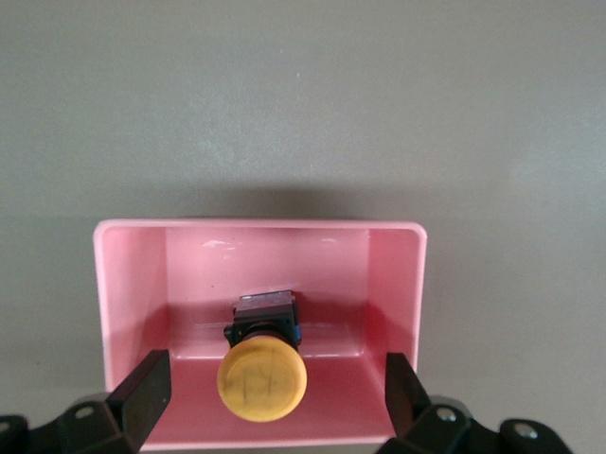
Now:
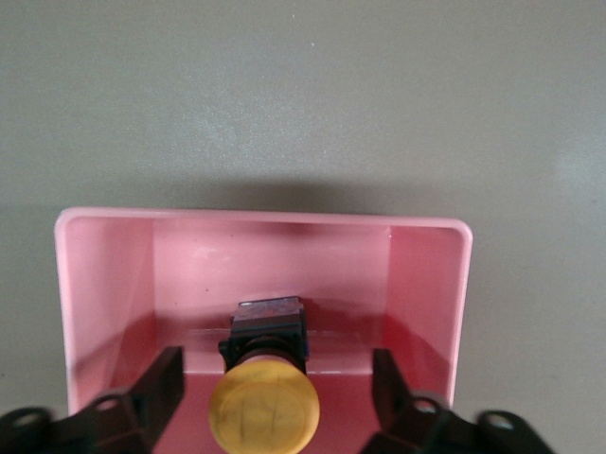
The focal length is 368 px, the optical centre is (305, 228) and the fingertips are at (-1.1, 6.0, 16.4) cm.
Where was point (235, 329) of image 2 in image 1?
[237, 317]
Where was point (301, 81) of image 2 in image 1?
[289, 106]
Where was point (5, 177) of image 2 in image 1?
[39, 193]
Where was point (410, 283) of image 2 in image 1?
[384, 277]
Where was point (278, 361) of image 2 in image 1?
[273, 339]
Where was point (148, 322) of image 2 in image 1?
[163, 313]
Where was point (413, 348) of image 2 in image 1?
[388, 331]
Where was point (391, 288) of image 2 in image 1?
[370, 281]
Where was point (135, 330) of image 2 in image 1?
[153, 320]
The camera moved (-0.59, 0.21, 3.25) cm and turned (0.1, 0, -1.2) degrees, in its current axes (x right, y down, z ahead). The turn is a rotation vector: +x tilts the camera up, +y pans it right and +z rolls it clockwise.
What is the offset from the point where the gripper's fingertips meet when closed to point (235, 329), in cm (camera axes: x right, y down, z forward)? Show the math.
In image 1: (237, 317)
Lens distortion: small
Corrected for the turn = (237, 317) rotated by (-0.1, 0, 1.2) degrees = (235, 316)
Disparity in y = 316 - 329 = -13 px
Pixels from centre = 316 - 228 = 88 px
Depth = (focal length · move down - pixels from centre · move ahead) / disparity = (368 · 0.21 - 88 · 3.25) / (-13) = (77.28 - 286) / (-13) = -208.72 / (-13) = 16.1 cm
Right of the camera = (x - centre x) · depth / focal length = (235 - 305) · 16.1 / 368 = -3.1 cm
Down from the camera = (y - centre y) · depth / focal length = (329 - 228) · 16.1 / 368 = 4.4 cm
Offset = (right, down, depth) - fingertips = (-3.1, 4.4, 16.1) - (-1.1, 6.0, 16.4) = (-2.0, -1.6, -0.3) cm
Between the fingers? maybe
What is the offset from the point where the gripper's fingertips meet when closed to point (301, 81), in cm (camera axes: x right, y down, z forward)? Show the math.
In image 1: (289, 106)
Lens distortion: small
Corrected for the turn = (289, 106) rotated by (-0.1, 0, 1.2) degrees = (292, 106)
Disparity in y = 106 - 81 = 25 px
Pixels from centre = 106 - 228 = -122 px
Depth = (focal length · move down - pixels from centre · move ahead) / disparity = (368 · 0.21 - (-122) · 3.25) / 25 = (77.28 - (-396.5)) / 25 = 473.78 / 25 = 19.0 cm
Right of the camera = (x - centre x) · depth / focal length = (301 - 305) · 19.0 / 368 = -0.2 cm
Down from the camera = (y - centre y) · depth / focal length = (81 - 228) · 19.0 / 368 = -7.6 cm
Offset = (right, down, depth) - fingertips = (-0.2, -7.6, 19.0) - (-1.1, 6.0, 16.4) = (0.9, -13.6, 2.6) cm
Between the fingers? no
